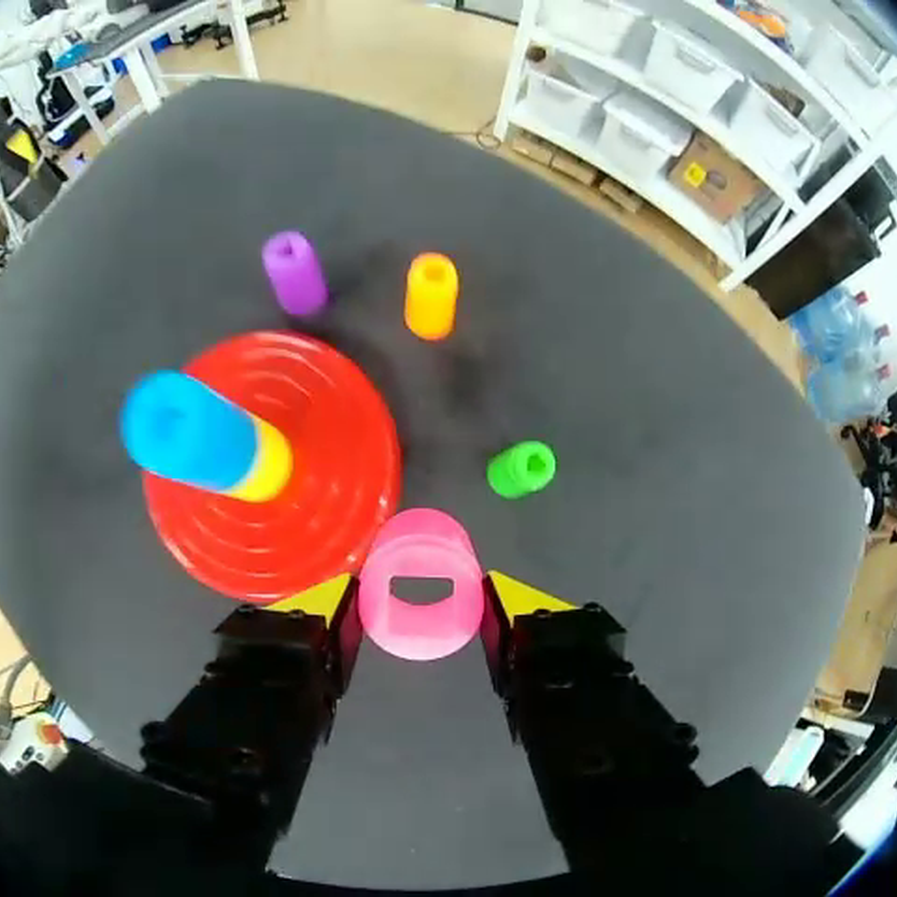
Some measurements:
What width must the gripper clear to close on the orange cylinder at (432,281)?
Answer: 1.2 inches.
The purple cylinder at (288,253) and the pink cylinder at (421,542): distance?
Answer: 8.0 inches.
